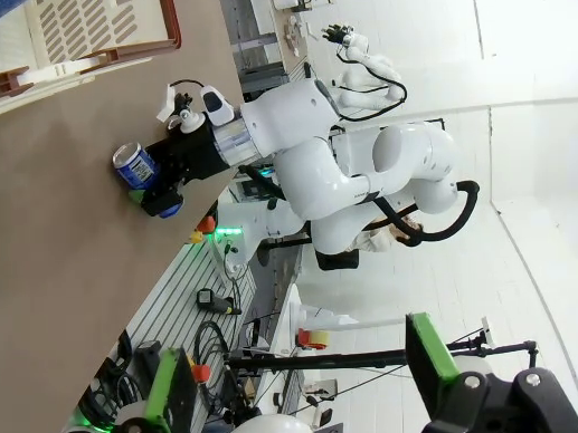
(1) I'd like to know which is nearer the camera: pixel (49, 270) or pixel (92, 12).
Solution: pixel (92, 12)
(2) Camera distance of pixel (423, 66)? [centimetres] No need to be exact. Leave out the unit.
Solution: 341
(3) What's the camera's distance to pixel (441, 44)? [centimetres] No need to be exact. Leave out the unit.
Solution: 331
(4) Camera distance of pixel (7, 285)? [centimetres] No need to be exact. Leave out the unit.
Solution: 38
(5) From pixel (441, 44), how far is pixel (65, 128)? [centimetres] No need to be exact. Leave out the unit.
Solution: 360
